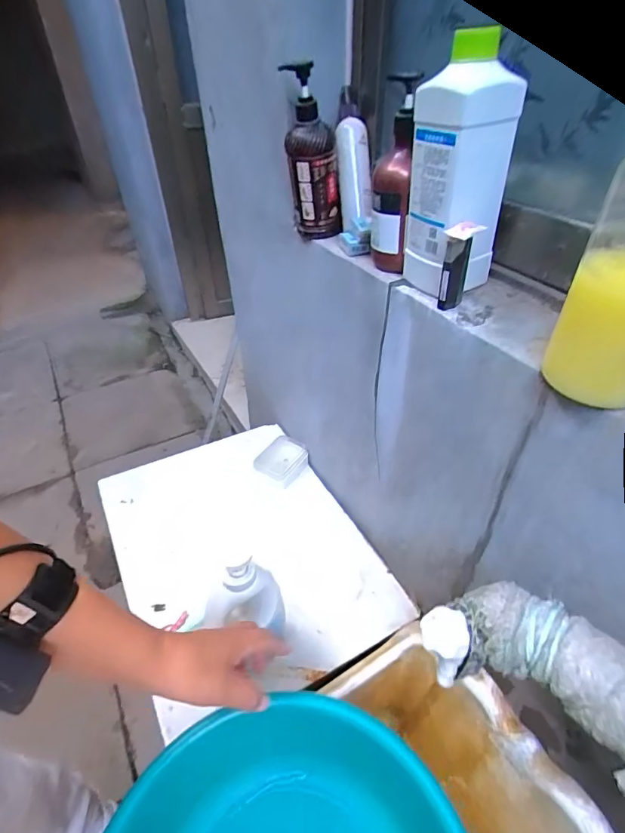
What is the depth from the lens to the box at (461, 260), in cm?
47.5
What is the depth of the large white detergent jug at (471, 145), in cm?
48.0
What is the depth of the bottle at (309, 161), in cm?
63.0
